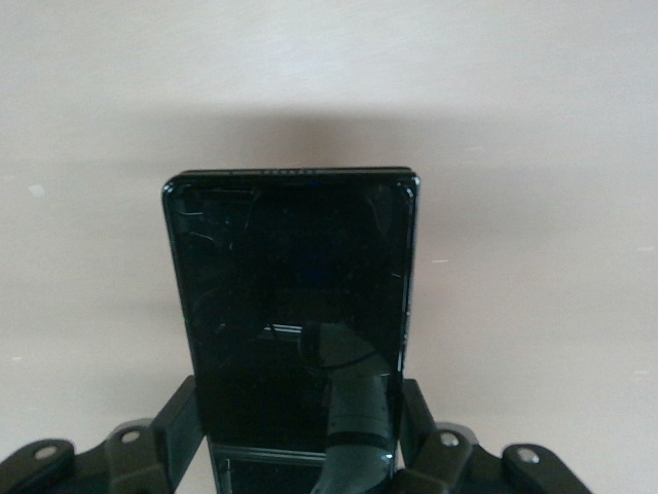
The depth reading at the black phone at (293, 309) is 0.12 meters.
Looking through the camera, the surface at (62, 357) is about 0.24 meters away.
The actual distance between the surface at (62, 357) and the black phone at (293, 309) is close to 0.20 meters.
